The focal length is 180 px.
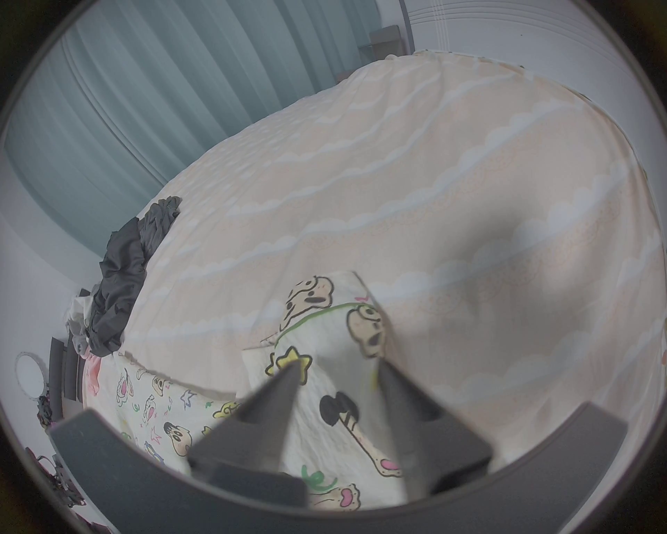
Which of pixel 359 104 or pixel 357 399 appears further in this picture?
pixel 359 104

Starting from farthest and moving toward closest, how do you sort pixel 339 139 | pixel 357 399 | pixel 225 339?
1. pixel 339 139
2. pixel 225 339
3. pixel 357 399

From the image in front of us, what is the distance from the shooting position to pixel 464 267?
0.336ft

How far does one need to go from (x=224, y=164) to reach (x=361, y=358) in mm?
610

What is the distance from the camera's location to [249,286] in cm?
17.1

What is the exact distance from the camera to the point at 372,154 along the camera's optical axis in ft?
0.647

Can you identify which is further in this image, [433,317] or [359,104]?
[359,104]

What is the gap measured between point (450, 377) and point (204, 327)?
0.228 metres

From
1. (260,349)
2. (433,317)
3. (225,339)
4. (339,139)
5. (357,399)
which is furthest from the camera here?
(339,139)

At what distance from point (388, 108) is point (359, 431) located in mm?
340

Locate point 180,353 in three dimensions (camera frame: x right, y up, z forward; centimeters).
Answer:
(-18.3, -10.3, 16.2)

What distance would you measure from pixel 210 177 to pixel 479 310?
642mm

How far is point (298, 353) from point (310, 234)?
0.366 feet

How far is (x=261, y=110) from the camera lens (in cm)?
82.0

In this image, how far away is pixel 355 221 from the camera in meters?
0.162

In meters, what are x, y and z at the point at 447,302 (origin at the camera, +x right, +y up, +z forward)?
(0.072, -0.022, 0.101)

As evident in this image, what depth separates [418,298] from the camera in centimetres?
11.1

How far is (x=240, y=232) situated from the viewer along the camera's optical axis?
21.5 cm

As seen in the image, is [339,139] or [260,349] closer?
[260,349]

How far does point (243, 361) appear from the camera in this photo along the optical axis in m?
0.134

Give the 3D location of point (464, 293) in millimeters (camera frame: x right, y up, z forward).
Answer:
(82, -16, 97)

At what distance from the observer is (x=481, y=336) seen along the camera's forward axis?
83 mm

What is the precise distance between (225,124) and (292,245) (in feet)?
4.063
